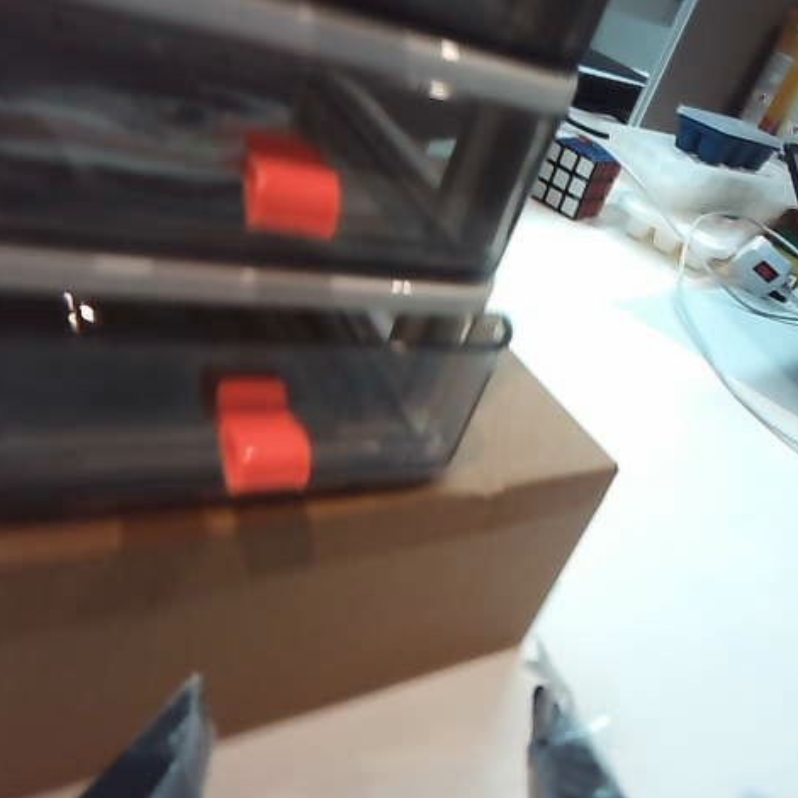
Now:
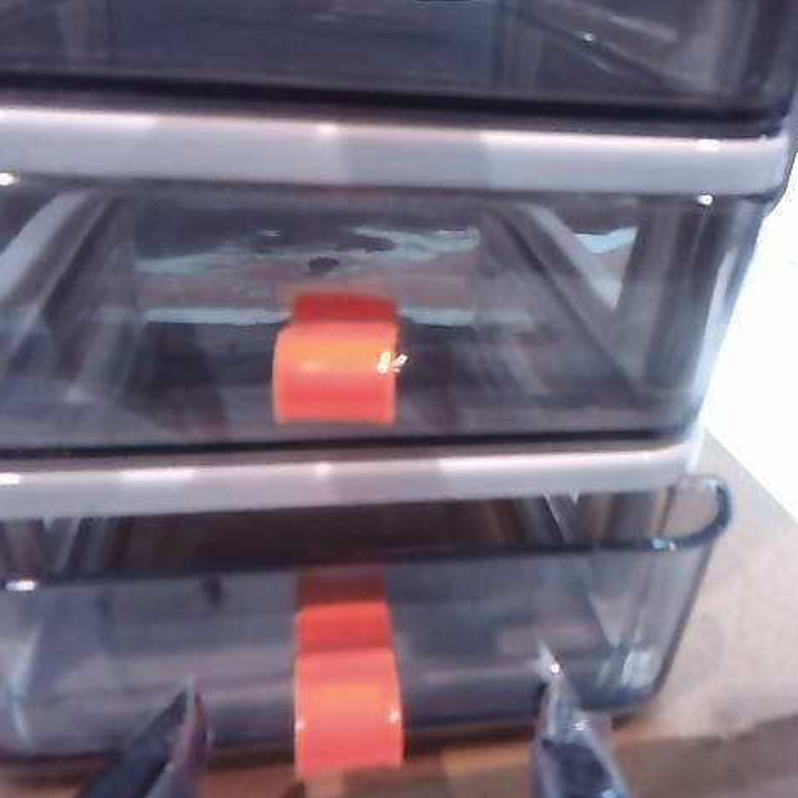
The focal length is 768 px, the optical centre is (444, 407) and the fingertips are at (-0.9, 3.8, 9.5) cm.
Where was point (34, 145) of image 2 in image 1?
out of view
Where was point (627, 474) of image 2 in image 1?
[448, 302]
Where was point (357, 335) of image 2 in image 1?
[308, 167]
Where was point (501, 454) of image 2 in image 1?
[369, 277]
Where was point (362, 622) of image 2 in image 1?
[267, 390]
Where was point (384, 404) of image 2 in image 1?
[329, 223]
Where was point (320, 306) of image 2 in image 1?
[265, 142]
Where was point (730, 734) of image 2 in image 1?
[489, 494]
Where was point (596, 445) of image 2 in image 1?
[428, 280]
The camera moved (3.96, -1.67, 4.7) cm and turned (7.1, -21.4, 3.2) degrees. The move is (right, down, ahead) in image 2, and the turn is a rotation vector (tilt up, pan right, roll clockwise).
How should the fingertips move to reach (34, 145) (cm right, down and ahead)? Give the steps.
In image 1: out of view, so can't triangulate
Depth by eye ≈ 9.4 cm
Right of the camera = (x - centre x) · depth / focal length = (34 - 444) · 9.4 / 768 = -5.0 cm
Down from the camera = (y - centre y) · depth / focal length = (145 - 407) · 9.4 / 768 = -3.2 cm
From the fingertips = (right, down, depth) - fingertips = (-5.0, -3.2, 9.4) - (-0.9, 3.8, 9.5) = (-4.1, -7.0, -0.1) cm
Between the fingers? no
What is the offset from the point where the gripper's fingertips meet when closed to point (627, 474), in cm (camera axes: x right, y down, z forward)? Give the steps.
In image 1: (448, 302)
Lens distortion: small
With the camera's turn undone = (448, 302) rotated by (-7.1, 21.4, -3.2) degrees = (745, 386)
Parallax in x = 745 - 627 = 118 px
Pixels from centre = 745 - 444 = 301 px
Depth = (focal length · move right - pixels from centre · move ahead) / parallax = (768 · 3.96 - 301 · 4.7) / 118 = (3041.28 - 1414.7) / 118 = 1626.58 / 118 = 13.8 cm
Right of the camera = (x - centre x) · depth / focal length = (627 - 444) · 13.8 / 768 = 3.3 cm
Down from the camera = (y - centre y) · depth / focal length = (474 - 407) · 13.8 / 768 = 1.2 cm
From the fingertips = (right, down, depth) - fingertips = (3.3, 1.2, 13.8) - (-0.9, 3.8, 9.5) = (4.2, -2.6, 4.3) cm
Between the fingers? no
